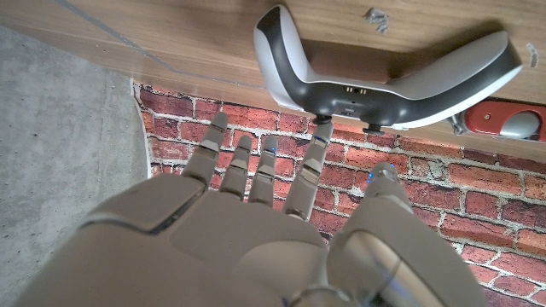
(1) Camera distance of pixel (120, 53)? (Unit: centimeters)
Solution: About 29.9 cm.
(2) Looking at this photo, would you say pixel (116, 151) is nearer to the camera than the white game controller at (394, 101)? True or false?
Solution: False.
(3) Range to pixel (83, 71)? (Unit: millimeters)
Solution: About 395 mm.
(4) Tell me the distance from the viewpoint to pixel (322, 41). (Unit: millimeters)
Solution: About 149 mm.
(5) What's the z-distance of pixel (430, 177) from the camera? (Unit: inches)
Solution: About 21.7 in.
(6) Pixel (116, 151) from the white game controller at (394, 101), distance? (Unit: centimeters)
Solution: About 62.9 cm.
